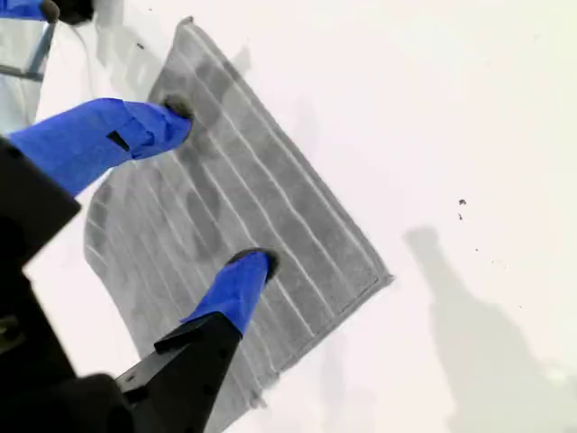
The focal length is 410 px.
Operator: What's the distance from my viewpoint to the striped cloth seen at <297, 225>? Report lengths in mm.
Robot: ~309 mm.
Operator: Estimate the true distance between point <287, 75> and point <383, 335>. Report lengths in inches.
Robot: ~8.0 in.
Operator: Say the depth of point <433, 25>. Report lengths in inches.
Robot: ~9.6 in.
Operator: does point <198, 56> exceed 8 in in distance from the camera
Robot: Yes.
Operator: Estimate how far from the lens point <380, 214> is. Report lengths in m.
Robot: ~0.267 m.
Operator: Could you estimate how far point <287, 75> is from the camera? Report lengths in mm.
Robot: ~317 mm.
